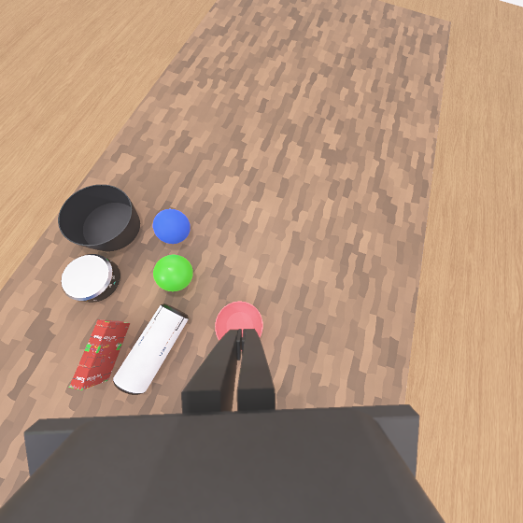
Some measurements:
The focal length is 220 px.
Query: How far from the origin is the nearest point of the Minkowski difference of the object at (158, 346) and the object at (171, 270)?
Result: 2.2cm
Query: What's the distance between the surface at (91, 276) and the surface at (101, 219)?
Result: 13.2cm
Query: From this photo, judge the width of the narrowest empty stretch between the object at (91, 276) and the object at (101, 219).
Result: 0.9cm
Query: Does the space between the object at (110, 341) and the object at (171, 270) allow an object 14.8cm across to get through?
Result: nope
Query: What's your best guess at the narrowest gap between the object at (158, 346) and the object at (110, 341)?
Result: 2.2cm
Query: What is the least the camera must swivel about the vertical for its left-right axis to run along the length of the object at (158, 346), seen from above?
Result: 63 degrees
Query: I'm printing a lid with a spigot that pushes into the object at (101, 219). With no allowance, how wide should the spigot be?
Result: 12.2cm
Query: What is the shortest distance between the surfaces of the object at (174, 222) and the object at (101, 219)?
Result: 3.7cm
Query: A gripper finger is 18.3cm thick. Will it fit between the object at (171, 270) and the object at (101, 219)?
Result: nope
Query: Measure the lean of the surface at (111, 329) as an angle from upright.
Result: 1 degree
